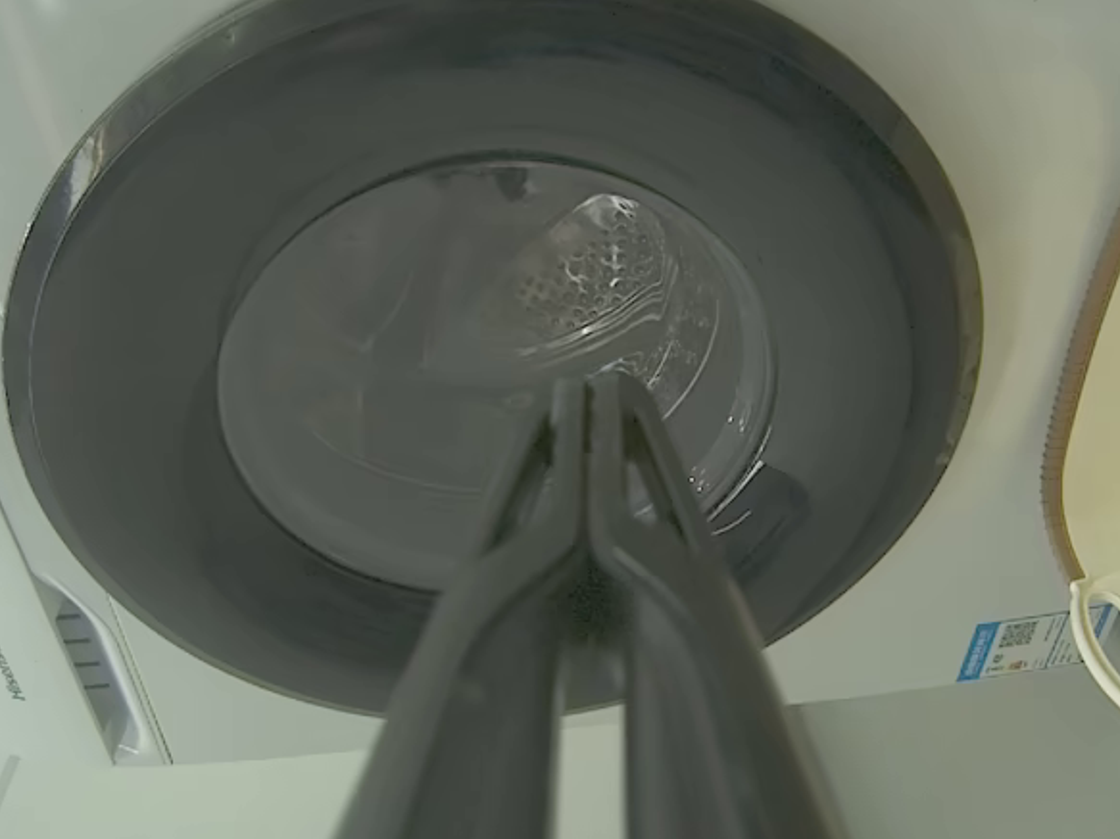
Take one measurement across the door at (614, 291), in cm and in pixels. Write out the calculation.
Physical span ≈ 43.6 cm
Endpoints: (9, 405), (964, 226)
Span in pixels = √((964 - 9)² + (405 - 226)²) = 972 px
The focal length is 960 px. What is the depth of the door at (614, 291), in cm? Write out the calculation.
Depth = focal length · physical span / span in pixels = 960 · 43.6 / 972 = 43.1 cm
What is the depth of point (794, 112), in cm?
39.1
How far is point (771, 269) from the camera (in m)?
0.454
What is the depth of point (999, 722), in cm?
90.6
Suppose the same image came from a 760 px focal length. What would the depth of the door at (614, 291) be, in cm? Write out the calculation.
Depth = focal length · physical span / span in pixels = 760 · 43.6 / 972 = 34.1 cm
